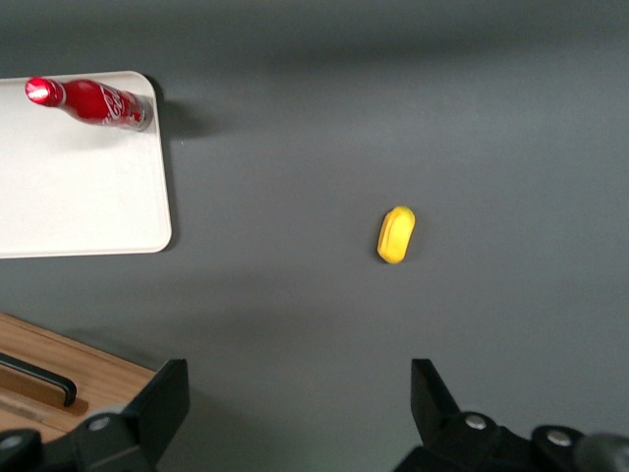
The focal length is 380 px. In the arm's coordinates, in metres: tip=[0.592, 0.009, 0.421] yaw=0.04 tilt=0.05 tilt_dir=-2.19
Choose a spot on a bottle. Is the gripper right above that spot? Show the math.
Bottle: at (92, 103)
Spot straight below the gripper: (322, 223)
Offset right in the image ~ -0.261 m
Offset up in the image ~ 0.163 m
Image right, in the arm's axes = (cos(yaw), sin(yaw)) = (cos(0.04), sin(0.04)) = (0.999, 0.040)
Image up, in the arm's axes = (-sin(yaw), cos(yaw)) = (-0.040, 0.999)
Move = offset right * image right + offset up * image up = -0.261 * (0.999, 0.040) + 0.163 * (-0.040, 0.999) = (-0.267, 0.152) m
Goal = tip + move = (0.592, 0.009) + (-0.267, 0.152) = (0.325, 0.161) m
Length of the move = sqrt((-0.267)**2 + 0.152**2) = 0.307 m
Lined up (within 0.02 m)? 0.307 >= 0.02, so no
